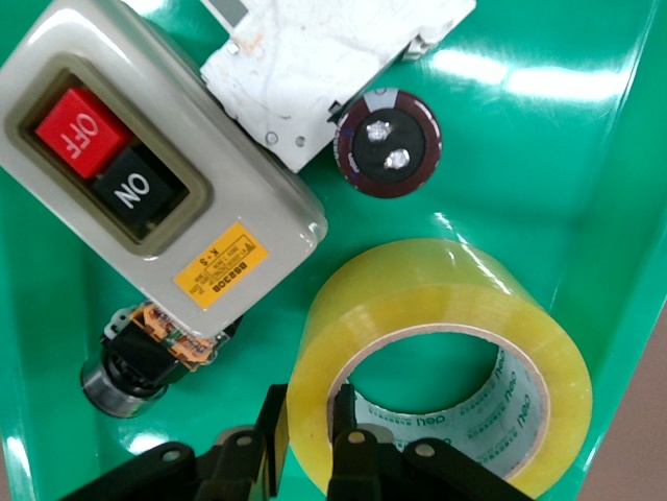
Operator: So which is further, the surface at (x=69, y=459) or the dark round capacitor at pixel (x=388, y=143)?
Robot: The surface at (x=69, y=459).
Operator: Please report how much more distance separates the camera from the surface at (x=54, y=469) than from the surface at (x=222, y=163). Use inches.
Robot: 3.2 inches.
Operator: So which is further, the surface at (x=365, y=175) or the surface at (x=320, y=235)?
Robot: The surface at (x=320, y=235).
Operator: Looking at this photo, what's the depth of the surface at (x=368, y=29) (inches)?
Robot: 4.6 inches.
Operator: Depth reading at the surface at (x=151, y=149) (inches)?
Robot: 4.5 inches.
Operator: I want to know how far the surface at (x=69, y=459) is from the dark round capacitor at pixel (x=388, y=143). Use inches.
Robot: 8.7 inches.
